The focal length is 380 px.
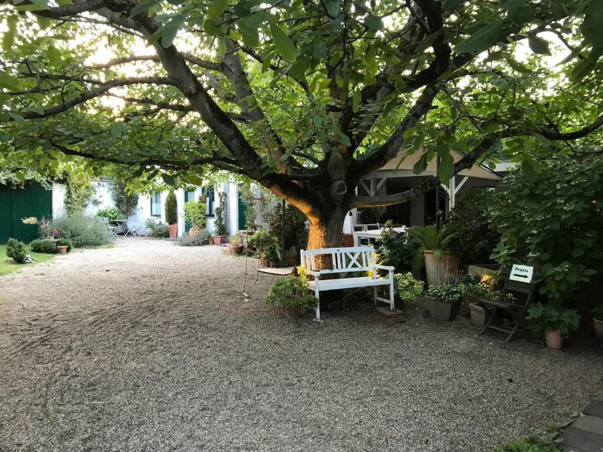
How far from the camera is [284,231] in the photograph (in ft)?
31.4

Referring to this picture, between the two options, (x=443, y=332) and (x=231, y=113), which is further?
(x=231, y=113)

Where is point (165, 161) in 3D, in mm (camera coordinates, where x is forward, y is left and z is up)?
(4539, 1629, 770)

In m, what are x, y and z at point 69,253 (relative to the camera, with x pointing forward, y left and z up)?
(12.76, 7.78, -0.94)

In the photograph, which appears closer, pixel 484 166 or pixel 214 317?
pixel 214 317

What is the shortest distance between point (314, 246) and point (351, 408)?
346 cm

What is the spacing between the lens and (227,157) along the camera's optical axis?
5.13 metres

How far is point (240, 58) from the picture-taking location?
6414mm

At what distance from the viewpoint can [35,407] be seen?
10.0ft

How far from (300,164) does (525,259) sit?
3.51m

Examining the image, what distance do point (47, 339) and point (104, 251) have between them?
9554mm

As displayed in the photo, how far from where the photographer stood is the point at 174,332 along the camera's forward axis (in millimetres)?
4934

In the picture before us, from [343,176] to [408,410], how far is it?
3668 millimetres

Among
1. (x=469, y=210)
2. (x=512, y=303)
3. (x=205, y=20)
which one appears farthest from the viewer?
(x=469, y=210)

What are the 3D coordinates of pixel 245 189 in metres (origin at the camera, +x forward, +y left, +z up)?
(7.10, 1.05, 0.69)

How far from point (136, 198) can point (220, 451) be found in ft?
66.5

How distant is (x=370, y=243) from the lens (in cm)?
945

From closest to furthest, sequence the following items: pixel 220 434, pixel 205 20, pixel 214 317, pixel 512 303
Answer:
pixel 205 20
pixel 220 434
pixel 512 303
pixel 214 317

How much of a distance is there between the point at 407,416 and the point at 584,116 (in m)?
6.07

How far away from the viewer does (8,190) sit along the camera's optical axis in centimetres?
1417

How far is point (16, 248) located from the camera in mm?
10375

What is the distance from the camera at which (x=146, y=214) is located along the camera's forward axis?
21.0m
